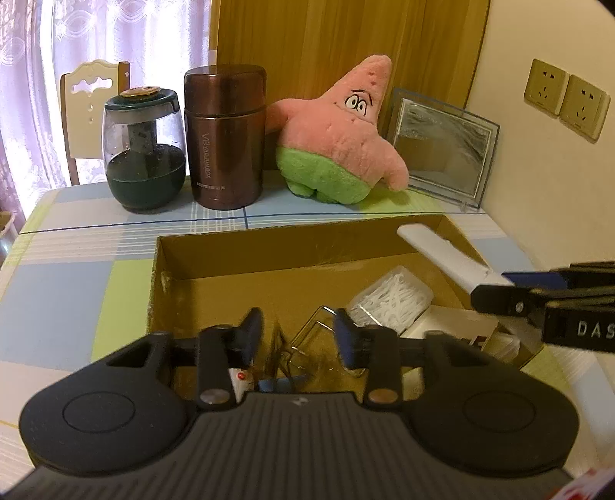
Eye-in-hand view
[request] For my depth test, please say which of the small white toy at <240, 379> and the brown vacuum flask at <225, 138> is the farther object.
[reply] brown vacuum flask
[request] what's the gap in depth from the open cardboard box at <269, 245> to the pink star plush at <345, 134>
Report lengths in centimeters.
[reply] 6.2
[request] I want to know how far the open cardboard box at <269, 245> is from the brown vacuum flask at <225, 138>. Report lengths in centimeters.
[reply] 15.5
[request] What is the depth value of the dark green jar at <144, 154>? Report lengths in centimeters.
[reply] 32.6
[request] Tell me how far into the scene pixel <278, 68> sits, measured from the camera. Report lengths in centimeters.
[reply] 37.8
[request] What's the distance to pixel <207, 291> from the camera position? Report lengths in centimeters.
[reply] 28.5
